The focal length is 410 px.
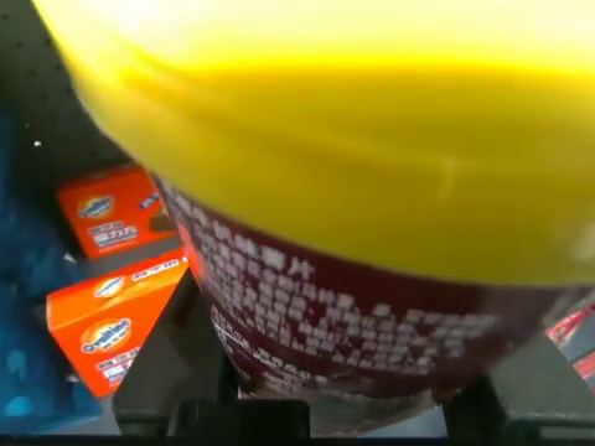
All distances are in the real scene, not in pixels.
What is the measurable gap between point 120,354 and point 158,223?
0.650ft

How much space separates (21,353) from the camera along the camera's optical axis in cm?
31.0

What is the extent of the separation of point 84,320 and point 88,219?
19.1 centimetres

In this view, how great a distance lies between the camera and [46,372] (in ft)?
1.064

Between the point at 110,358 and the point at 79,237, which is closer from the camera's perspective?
the point at 110,358

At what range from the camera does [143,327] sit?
0.328 meters

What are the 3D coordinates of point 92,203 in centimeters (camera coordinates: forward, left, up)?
(44.6, 22.5, 2.1)

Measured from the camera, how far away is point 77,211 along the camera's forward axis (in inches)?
17.40

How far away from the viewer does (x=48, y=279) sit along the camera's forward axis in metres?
0.409

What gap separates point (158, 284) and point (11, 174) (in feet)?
0.487

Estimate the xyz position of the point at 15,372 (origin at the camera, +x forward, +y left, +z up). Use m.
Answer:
(0.303, 0.212, -0.113)

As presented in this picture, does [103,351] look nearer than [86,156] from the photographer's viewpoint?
Yes

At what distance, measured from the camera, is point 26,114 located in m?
0.404

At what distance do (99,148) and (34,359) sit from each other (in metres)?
0.237

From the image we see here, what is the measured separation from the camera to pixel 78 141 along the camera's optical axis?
442mm

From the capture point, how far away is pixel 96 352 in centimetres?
31.6

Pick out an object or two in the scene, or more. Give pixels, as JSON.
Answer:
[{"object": "yellow-lidded chip can", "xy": [372, 186]}]
